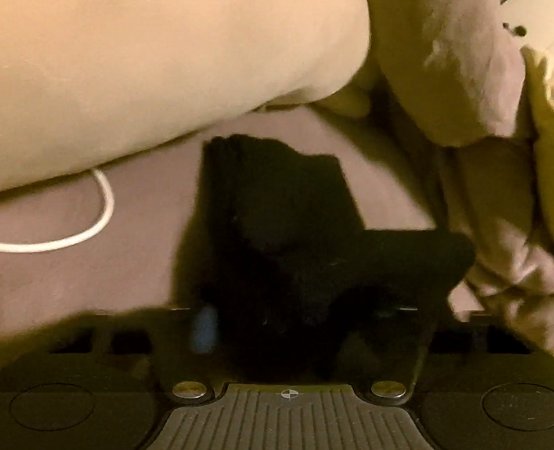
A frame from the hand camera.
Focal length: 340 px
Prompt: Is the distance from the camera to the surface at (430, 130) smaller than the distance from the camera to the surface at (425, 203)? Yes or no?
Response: Yes

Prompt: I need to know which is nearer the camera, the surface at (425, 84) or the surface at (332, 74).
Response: The surface at (332, 74)

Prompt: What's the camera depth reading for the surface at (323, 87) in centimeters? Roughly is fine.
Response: 22 cm

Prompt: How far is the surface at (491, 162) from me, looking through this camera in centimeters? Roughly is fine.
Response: 31 cm

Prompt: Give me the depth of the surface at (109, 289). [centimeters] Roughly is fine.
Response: 11 cm

